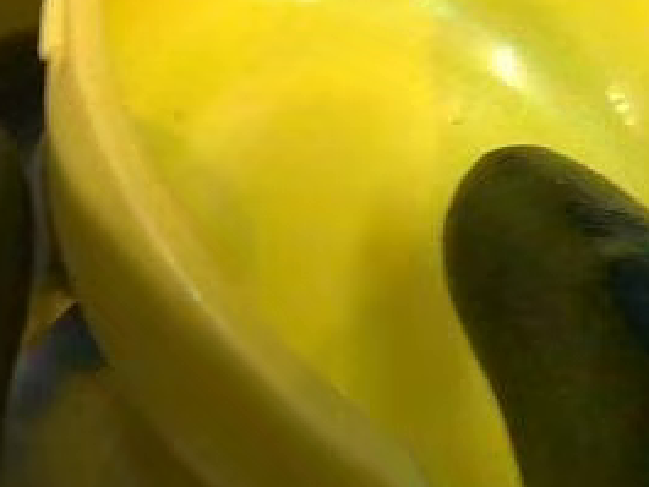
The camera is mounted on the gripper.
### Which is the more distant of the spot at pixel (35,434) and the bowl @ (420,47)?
The bowl @ (420,47), I'd say.

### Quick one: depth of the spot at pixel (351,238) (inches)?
I'd say 5 in.

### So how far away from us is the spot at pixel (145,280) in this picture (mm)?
Looks like 81 mm.

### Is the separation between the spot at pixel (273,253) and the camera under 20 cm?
yep

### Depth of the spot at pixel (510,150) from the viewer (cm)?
11 cm, roughly.

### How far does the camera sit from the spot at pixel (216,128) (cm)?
Depth: 14 cm.

